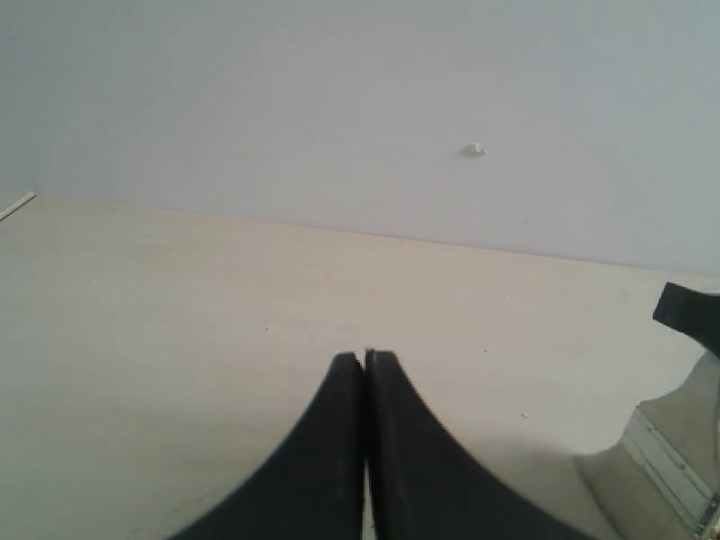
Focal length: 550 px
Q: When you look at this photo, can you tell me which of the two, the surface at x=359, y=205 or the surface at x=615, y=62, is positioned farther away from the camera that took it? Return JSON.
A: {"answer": "surface at x=359, y=205"}
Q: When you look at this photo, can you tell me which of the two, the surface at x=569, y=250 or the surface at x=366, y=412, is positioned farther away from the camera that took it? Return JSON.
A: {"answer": "surface at x=569, y=250"}
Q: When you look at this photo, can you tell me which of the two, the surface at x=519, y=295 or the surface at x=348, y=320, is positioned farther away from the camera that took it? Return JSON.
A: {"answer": "surface at x=519, y=295"}
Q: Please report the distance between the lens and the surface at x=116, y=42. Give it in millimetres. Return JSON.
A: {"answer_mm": 580}
